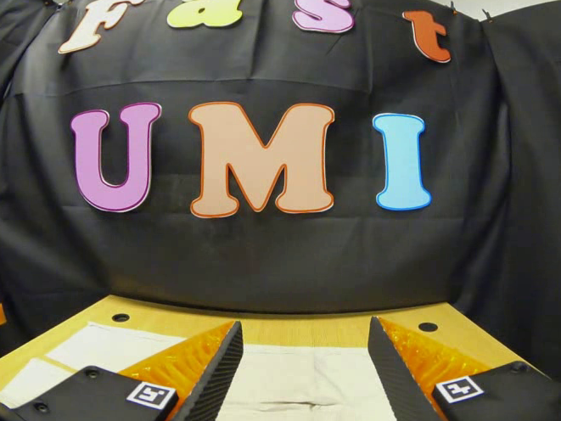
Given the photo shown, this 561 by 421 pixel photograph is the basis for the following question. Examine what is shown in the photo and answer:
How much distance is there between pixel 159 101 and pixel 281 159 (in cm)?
34.3

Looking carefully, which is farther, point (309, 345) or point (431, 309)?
point (431, 309)

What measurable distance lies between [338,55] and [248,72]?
25.5 cm

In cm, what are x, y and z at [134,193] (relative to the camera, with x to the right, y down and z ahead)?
(-34.5, -4.5, 57.7)

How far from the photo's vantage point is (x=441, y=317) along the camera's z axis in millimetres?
598

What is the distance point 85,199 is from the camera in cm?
56.5

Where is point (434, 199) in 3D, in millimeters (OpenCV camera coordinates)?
(420, -32, 664)

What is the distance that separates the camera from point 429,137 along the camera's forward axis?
2.165ft

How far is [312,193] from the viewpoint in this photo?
2.082 feet

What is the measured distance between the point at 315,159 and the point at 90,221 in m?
0.599

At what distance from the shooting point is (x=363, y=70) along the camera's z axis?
2.067 feet

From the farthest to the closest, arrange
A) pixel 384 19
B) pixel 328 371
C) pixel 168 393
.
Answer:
pixel 384 19 → pixel 328 371 → pixel 168 393

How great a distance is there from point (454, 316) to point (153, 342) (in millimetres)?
767

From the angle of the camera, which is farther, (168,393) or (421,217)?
(421,217)

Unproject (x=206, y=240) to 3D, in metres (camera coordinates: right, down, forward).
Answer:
(-0.176, 0.081, 0.628)

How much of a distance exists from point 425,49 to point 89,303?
1.365 meters

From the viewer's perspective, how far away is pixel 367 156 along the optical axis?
2.126 ft

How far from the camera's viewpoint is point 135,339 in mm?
482

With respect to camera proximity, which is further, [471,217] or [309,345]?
[471,217]

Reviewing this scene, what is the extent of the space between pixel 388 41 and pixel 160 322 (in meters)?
1.087

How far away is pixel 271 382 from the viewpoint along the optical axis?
403 mm

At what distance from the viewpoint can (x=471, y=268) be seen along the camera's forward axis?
2.318ft

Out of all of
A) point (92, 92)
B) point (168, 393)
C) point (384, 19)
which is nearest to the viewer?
point (168, 393)
